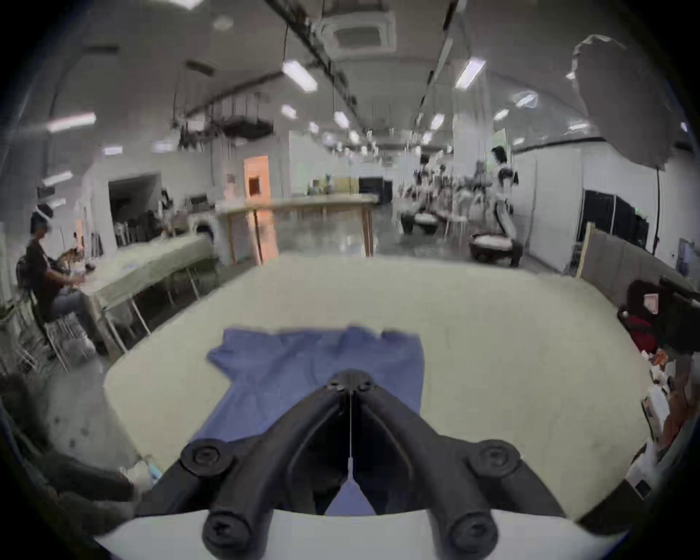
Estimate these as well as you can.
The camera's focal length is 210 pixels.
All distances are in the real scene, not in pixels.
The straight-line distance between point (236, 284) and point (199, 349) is 0.44 m.
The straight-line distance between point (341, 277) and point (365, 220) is 1.09 m.
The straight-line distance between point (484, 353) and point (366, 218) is 1.56 m.
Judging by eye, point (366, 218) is 1.79 m from the camera.
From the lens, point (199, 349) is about 0.45 m away.
